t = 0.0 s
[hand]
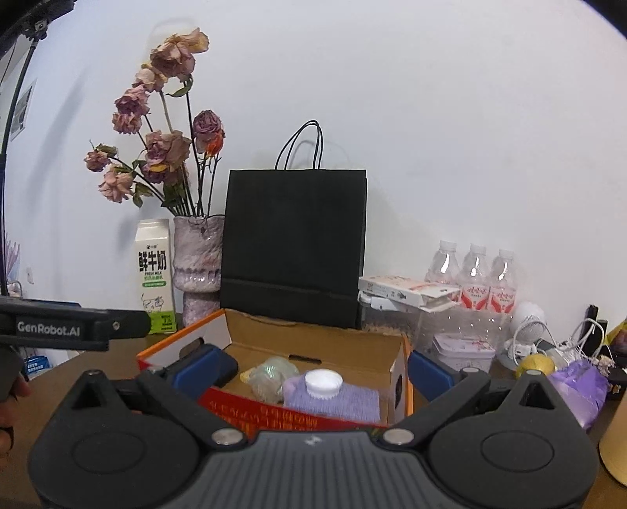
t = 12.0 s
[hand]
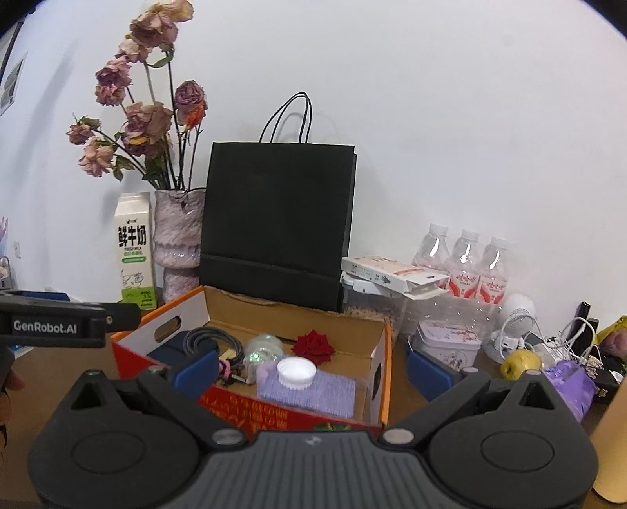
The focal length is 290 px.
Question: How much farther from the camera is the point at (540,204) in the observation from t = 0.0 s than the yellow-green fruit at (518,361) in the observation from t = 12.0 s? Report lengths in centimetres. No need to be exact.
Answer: 8 cm

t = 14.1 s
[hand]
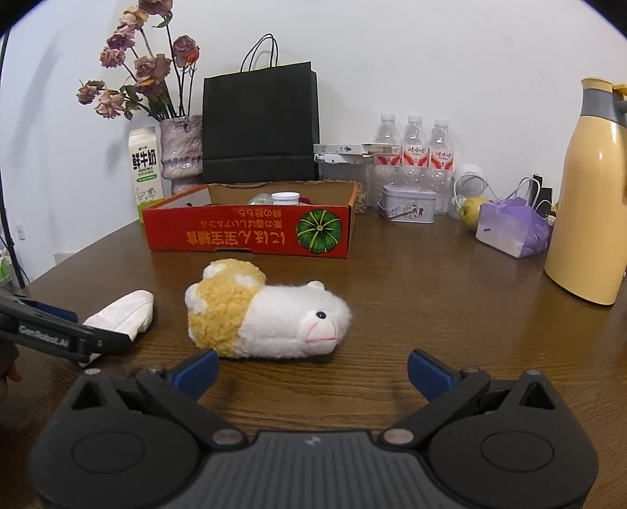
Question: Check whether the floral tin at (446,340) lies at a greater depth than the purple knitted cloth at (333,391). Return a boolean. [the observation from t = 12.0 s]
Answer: true

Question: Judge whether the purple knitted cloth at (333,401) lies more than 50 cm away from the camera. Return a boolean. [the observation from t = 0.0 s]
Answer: false

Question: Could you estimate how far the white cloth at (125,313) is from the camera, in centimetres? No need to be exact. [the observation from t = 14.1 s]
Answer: roughly 24 cm

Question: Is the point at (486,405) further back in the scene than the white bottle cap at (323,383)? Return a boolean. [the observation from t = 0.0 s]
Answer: false

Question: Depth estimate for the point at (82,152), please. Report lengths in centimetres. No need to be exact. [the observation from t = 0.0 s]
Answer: roughly 71 cm

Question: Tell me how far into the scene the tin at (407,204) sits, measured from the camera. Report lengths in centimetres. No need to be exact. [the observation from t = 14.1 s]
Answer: roughly 53 cm

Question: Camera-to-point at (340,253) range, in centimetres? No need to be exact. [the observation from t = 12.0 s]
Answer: roughly 43 cm

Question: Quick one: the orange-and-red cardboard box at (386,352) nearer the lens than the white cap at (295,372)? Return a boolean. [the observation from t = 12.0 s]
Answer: false

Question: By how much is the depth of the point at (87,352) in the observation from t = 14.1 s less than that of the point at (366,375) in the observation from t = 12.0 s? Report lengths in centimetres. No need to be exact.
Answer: 27 cm

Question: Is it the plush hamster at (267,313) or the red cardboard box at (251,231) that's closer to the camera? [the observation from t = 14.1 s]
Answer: the plush hamster

